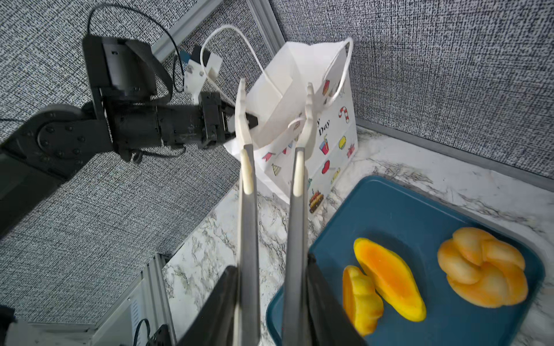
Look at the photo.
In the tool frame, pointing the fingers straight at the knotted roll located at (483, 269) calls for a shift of 30.0 cm to the right and 15.4 cm down.
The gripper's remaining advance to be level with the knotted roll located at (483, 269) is 12.5 cm.
